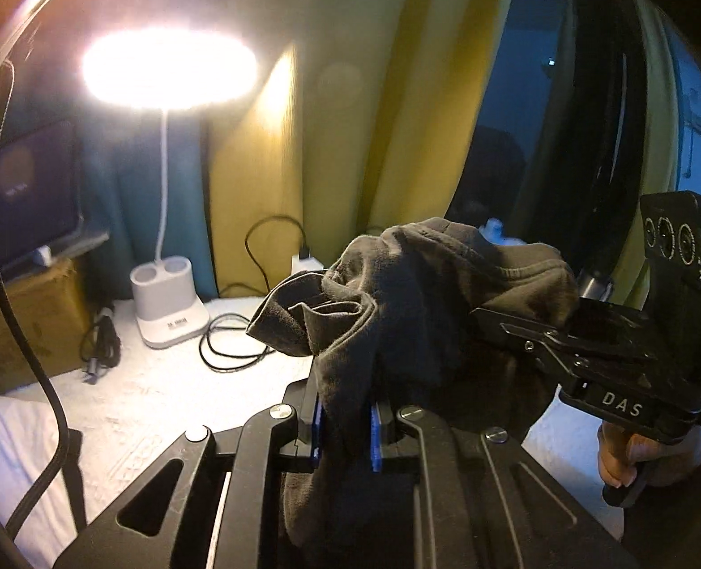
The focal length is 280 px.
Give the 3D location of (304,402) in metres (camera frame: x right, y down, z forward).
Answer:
(-0.016, 0.040, 0.087)

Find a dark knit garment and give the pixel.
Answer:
(430, 316)

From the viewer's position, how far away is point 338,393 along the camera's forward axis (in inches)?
3.52

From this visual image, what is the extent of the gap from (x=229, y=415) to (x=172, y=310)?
0.172 meters

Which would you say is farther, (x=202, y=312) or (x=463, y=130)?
(x=202, y=312)

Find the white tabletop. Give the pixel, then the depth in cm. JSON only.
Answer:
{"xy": [161, 397], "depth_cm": 22.3}

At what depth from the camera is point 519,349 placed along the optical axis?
0.118m

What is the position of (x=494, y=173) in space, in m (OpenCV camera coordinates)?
(0.382, -0.296, 0.615)

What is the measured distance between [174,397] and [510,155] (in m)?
0.890

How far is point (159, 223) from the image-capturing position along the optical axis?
0.904ft

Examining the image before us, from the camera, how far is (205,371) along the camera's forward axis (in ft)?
0.888

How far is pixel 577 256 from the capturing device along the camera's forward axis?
801 mm

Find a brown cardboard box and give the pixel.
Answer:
(32, 325)

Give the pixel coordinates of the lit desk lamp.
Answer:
[168, 70]

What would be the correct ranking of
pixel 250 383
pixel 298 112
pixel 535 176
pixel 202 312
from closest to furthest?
pixel 298 112, pixel 250 383, pixel 202 312, pixel 535 176

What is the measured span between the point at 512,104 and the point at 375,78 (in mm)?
579

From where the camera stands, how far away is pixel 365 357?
0.318 ft

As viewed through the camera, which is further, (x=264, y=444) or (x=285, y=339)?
(x=285, y=339)

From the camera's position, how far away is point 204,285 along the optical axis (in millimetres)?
367

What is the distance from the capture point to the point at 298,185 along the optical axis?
1.000 ft

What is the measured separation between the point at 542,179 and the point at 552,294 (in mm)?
894
